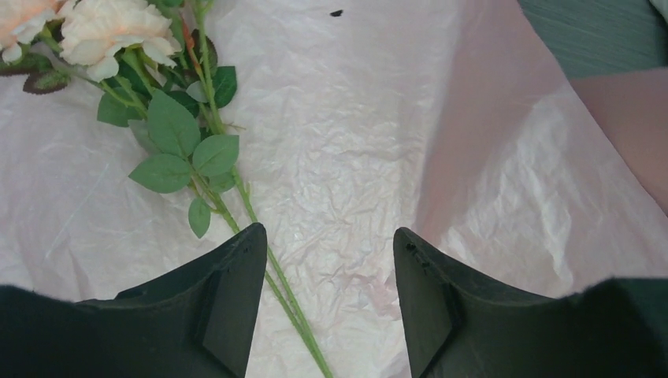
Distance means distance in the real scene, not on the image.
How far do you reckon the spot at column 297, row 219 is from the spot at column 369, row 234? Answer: About 0.084 metres.
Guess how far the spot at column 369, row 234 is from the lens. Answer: Somewhere near 0.371 metres.
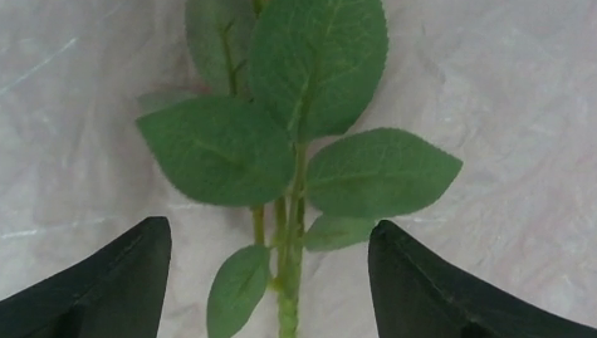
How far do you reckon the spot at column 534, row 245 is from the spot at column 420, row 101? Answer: About 0.075 metres.
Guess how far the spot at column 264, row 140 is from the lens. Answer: Somewhere near 0.141 metres.
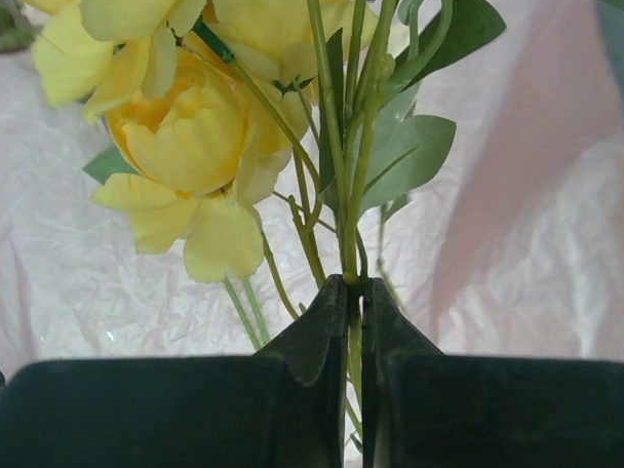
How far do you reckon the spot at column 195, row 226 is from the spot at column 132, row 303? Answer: About 0.238 metres.
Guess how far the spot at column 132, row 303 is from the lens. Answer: Somewhere near 0.348 metres.
